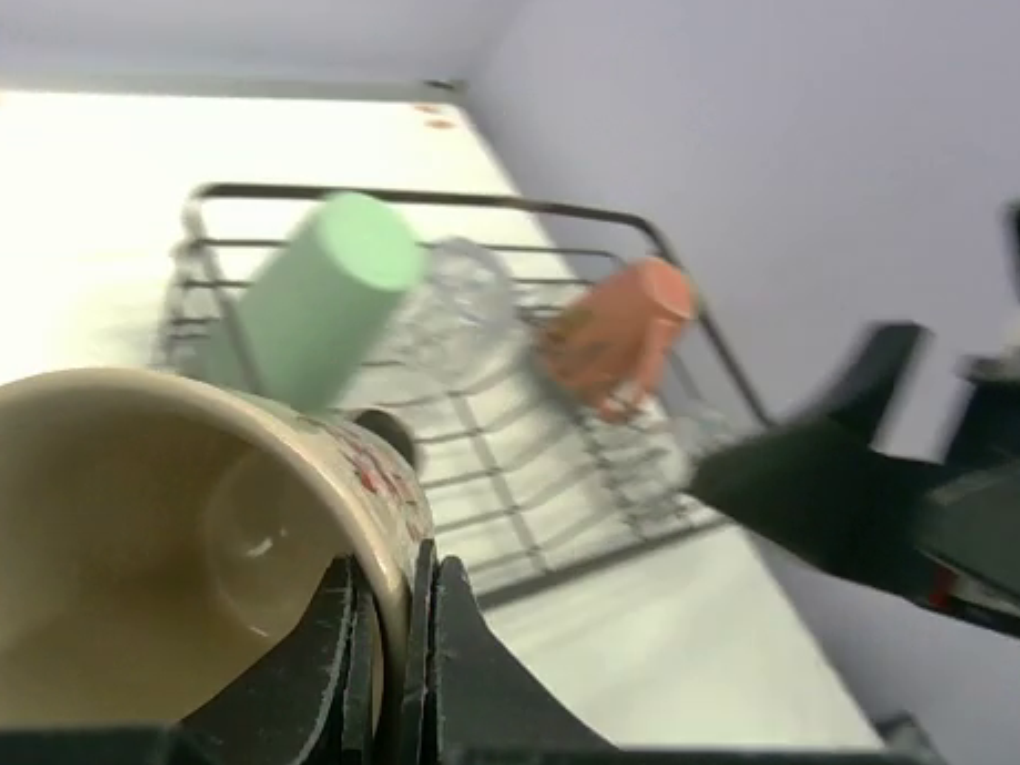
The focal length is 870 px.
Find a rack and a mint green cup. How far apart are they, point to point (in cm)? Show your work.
Rack: at (548, 493), depth ≈ 63.1 cm
Mint green cup: at (322, 302), depth ≈ 42.1 cm
Difference in the image plane ≈ 16.6 cm
Depth difference = 63.1 − 42.1 = 21.0 cm
Total distance = √(difference in the image plane² + depth difference²) = √(16.6² + 21.0²) = 26.8 cm
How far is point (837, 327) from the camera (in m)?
0.709
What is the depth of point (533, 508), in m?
0.616
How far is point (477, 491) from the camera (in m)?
0.597
